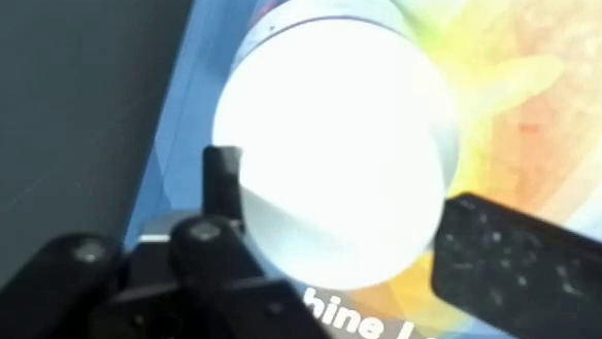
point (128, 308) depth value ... 4.5 inches
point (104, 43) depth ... 11.8 inches
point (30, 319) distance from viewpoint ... 3.9 inches
